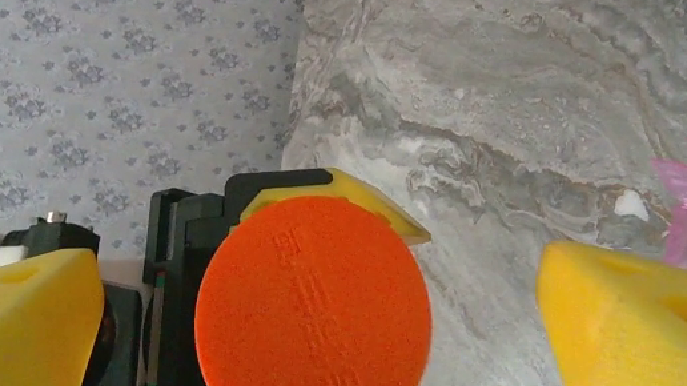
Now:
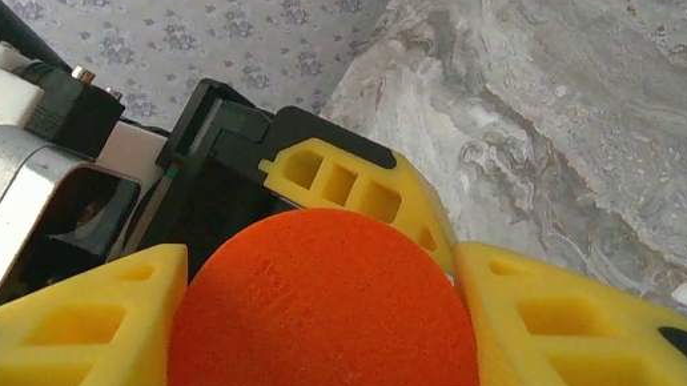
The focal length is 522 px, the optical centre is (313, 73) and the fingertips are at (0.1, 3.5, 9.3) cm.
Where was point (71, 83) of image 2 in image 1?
[49, 228]
